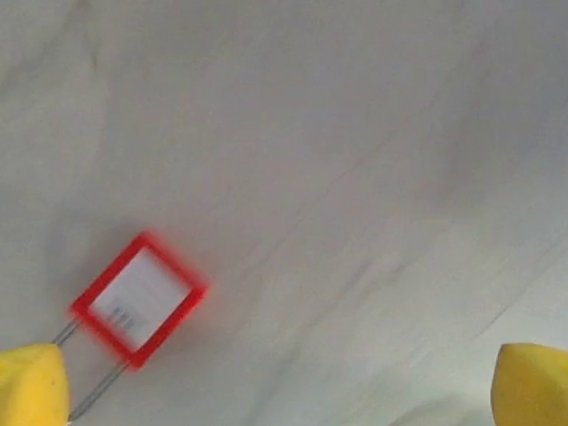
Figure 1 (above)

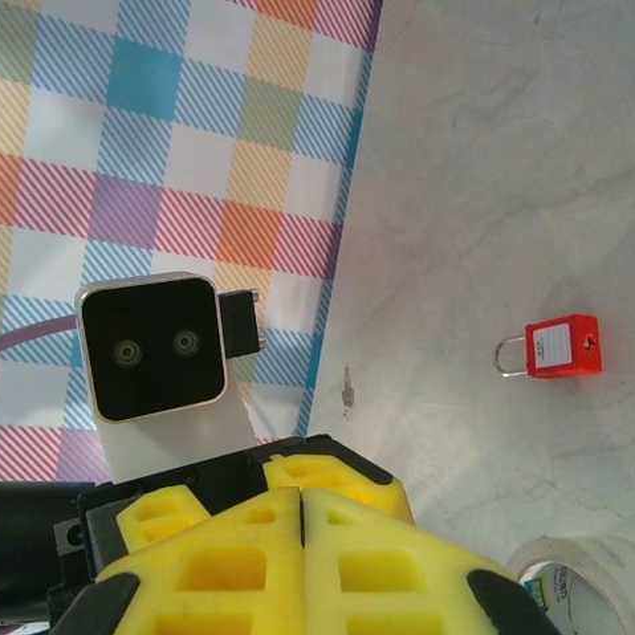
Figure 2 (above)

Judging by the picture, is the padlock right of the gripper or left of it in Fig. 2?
right
